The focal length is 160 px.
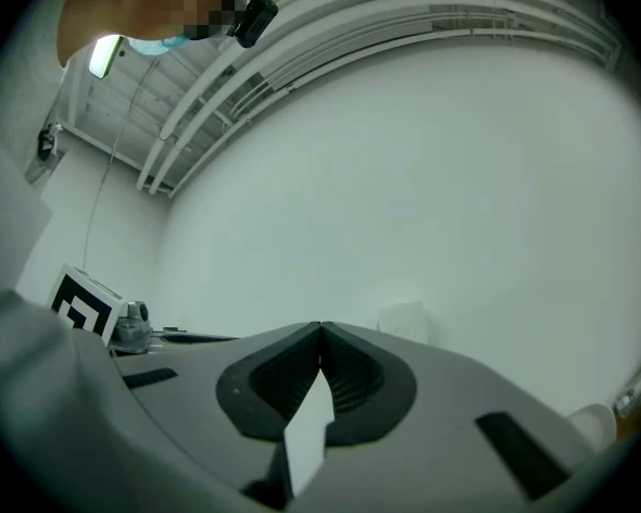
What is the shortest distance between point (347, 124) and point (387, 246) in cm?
54.4

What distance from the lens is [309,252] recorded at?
50.1 cm

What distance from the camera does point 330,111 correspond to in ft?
2.047

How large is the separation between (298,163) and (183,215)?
1.355m

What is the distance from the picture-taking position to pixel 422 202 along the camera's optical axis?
0.373m

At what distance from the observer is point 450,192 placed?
34.1cm

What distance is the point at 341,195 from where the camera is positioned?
490mm

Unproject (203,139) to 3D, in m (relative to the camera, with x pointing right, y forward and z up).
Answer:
(-1.301, 1.323, 1.277)

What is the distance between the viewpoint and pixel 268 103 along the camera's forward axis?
0.853 m

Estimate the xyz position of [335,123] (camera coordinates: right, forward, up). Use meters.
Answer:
(0.067, 0.587, 0.580)

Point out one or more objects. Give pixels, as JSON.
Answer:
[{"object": "pale toilet paper roll", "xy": [404, 320]}]

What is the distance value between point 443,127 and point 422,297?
53.5 cm

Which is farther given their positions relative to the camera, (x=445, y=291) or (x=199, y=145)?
(x=199, y=145)

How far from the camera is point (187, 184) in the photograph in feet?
4.829

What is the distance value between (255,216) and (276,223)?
0.471 feet

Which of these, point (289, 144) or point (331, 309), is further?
point (289, 144)

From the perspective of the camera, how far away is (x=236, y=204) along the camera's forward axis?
2.557 ft

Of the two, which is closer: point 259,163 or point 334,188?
point 334,188
